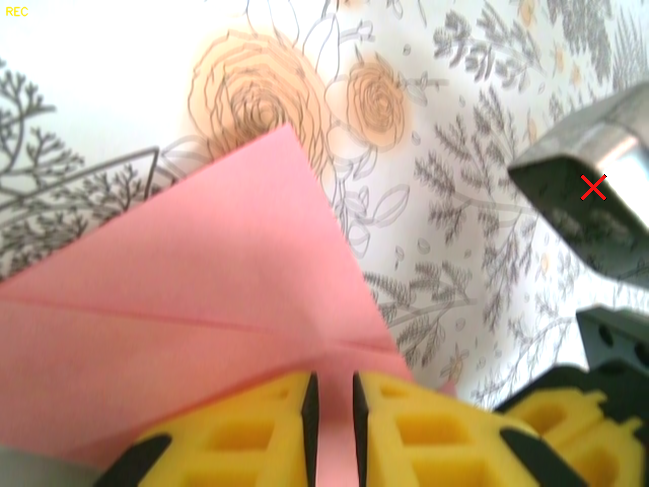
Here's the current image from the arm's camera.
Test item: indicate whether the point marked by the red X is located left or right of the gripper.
Right.

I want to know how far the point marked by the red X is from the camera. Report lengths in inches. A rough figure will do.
3 inches.

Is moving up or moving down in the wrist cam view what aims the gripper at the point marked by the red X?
Up.

